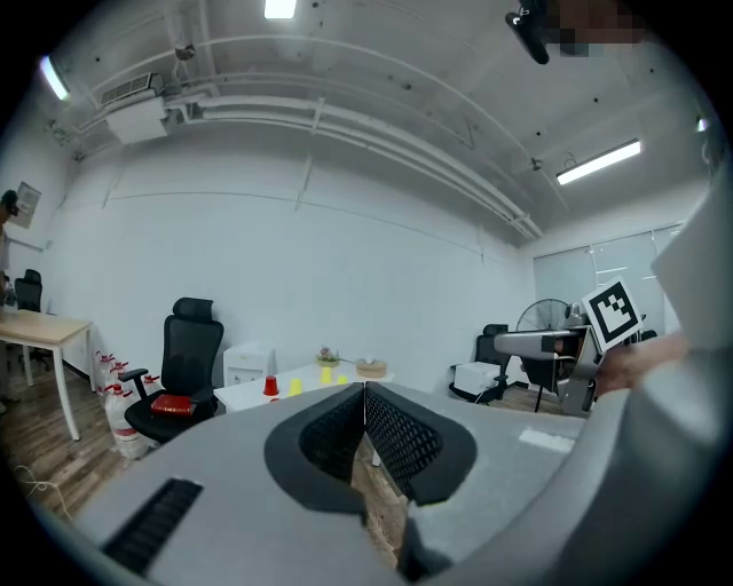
From the lens, the point at [415, 262] is about 1.83 m away.
The distance between the lens and the point at [356, 331] is 1.55 m.
The distance from the point at [415, 262] to the point at [263, 358] is 1.66 m.
The image puts the point at [412, 252] at a depth of 1.84 m.
Relative to the camera, the point at [263, 358] sits at a depth of 1.01 m.
